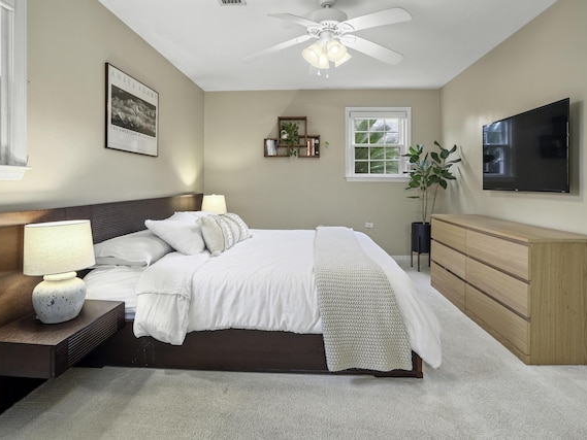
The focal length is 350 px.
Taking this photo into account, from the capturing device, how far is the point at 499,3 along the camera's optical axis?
2.71 m

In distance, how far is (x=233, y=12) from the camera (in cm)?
291

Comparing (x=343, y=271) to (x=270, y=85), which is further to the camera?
(x=270, y=85)

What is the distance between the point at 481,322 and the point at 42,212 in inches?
130

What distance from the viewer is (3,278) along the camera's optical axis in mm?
1851

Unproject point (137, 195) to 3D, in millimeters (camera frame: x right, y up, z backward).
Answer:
(-1500, 239, -3390)

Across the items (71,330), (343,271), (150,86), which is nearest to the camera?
(71,330)

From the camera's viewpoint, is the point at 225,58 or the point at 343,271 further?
the point at 225,58

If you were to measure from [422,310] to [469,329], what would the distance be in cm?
113

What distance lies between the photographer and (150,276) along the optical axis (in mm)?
2202

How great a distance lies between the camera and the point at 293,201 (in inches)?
207

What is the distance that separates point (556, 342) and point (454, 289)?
118 centimetres

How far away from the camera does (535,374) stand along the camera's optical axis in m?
2.14

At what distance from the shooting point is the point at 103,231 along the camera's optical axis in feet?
8.82

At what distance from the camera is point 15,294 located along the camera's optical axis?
1931mm

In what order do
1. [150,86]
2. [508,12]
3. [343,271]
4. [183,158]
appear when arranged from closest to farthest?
[343,271]
[508,12]
[150,86]
[183,158]

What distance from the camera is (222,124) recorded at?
5.25 metres

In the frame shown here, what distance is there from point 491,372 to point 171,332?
201cm

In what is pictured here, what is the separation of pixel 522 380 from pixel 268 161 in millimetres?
4084

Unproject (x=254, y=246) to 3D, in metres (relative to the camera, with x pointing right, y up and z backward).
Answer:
(-0.35, -0.24, -3.09)

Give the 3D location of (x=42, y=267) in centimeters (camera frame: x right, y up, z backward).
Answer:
(-126, -24, -179)

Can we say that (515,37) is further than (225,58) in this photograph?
No

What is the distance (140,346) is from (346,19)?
2.75 m
